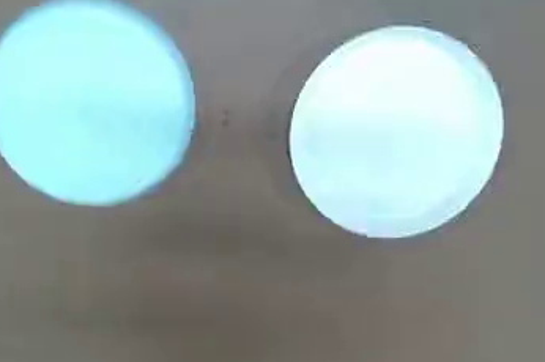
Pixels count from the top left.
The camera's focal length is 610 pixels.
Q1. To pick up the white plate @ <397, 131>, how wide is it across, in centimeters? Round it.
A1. 18 centimeters

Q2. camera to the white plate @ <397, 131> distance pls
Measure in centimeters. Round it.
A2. 54 centimeters

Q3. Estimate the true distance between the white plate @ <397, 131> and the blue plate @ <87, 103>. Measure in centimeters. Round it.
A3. 27 centimeters

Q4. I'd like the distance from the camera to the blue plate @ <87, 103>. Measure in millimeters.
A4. 508 millimeters

